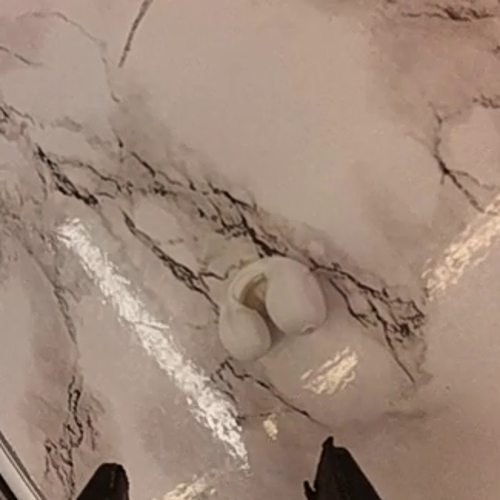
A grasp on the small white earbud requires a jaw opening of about 2 cm.
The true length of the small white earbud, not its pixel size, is 3 cm.
